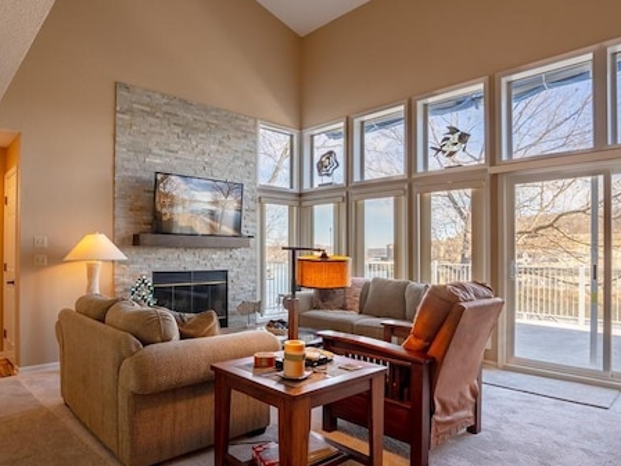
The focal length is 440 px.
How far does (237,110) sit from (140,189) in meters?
1.87

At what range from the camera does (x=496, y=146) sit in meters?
4.75

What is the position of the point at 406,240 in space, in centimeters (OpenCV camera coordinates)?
(122, 10, 559)

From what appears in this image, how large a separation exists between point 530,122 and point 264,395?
4106mm

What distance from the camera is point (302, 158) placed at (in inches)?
278

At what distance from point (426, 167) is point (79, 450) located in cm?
456

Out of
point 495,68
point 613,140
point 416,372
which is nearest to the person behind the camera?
point 416,372

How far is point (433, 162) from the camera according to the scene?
5.44 metres

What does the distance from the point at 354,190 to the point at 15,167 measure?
158 inches

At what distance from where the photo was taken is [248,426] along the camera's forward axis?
2.73m

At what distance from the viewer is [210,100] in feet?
19.6

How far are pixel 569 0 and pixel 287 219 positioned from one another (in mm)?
4360

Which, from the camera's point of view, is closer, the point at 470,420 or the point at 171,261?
the point at 470,420

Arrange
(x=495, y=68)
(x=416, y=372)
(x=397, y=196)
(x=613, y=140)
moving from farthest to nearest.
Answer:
1. (x=397, y=196)
2. (x=495, y=68)
3. (x=613, y=140)
4. (x=416, y=372)

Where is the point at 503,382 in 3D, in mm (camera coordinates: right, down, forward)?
(1808, 1396, 4074)

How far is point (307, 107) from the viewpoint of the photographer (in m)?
7.00

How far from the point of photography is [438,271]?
5.28m

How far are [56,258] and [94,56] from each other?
7.41ft

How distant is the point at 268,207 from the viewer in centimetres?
671

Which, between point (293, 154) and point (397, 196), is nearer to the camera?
point (397, 196)

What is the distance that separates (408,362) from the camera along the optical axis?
2.47m

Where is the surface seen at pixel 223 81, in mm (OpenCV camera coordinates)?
(-1188, -2073, 6139)

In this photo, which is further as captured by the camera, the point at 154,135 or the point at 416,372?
the point at 154,135
